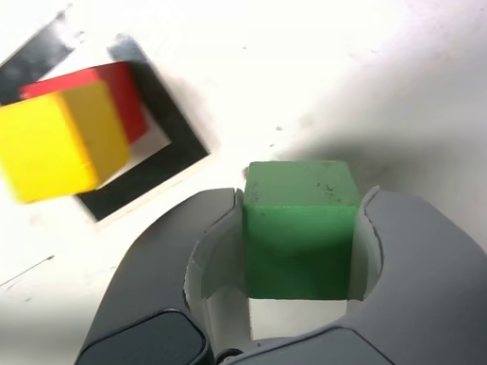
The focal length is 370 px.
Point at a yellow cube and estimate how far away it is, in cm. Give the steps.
Location: (56, 143)
Edge pixels: (41, 96), (68, 193)
Apparent size = sqrt((68 - 41)^2 + (193 - 96)^2) = 101 px
Real size: about 3.9 cm
Depth = focal length * real size / apparent size = 370 * 3.9 / 101 = 14.3 cm
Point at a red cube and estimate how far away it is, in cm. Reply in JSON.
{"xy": [115, 74], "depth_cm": 18.9}
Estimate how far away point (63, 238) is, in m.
0.266
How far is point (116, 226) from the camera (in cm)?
25.7
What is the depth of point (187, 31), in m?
0.195
